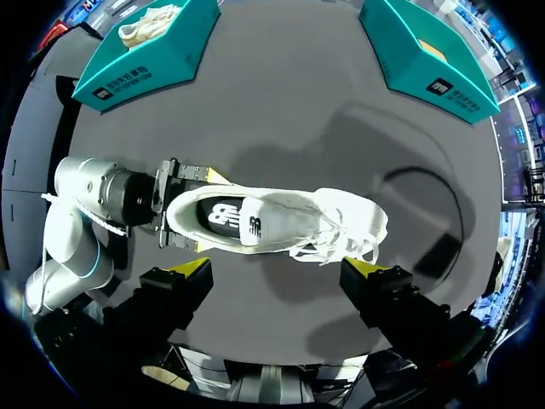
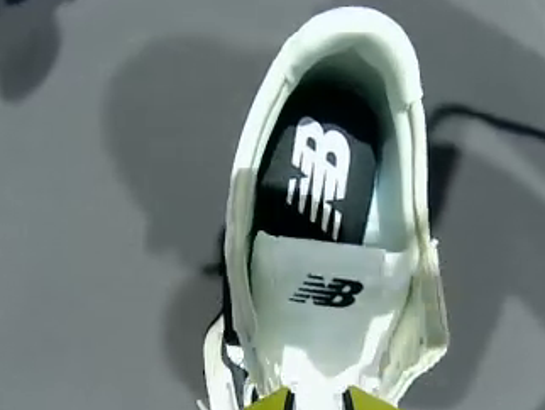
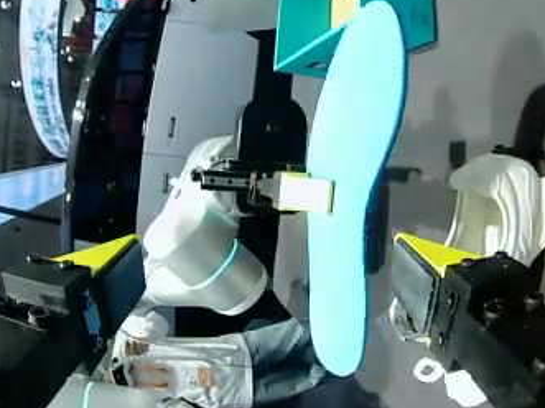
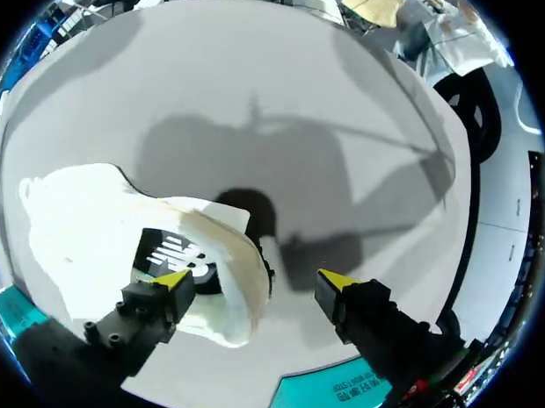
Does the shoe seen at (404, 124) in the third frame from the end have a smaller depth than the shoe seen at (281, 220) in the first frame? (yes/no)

Yes

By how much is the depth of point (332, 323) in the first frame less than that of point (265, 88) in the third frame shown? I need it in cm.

242.5

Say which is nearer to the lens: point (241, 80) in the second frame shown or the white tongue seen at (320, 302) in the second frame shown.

white tongue seen at (320, 302) in the second frame shown

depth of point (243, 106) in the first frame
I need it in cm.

28.6

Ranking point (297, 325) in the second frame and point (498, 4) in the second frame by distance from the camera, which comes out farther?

point (498, 4) in the second frame

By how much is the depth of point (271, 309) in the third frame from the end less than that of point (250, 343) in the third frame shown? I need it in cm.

145.4

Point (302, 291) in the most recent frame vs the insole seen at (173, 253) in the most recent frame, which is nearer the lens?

insole seen at (173, 253) in the most recent frame

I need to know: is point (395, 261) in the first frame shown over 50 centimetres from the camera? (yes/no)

No

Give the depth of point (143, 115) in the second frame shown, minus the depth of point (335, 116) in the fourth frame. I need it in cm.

3.1

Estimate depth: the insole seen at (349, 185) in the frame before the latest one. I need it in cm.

20.9

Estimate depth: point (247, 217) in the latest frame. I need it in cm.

18.3

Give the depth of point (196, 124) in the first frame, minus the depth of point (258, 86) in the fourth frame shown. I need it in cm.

11.8

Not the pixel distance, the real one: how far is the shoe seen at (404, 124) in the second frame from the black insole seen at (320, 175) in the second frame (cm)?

5.9

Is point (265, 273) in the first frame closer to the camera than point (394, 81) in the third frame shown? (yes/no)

No

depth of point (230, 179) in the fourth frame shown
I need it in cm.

17.6

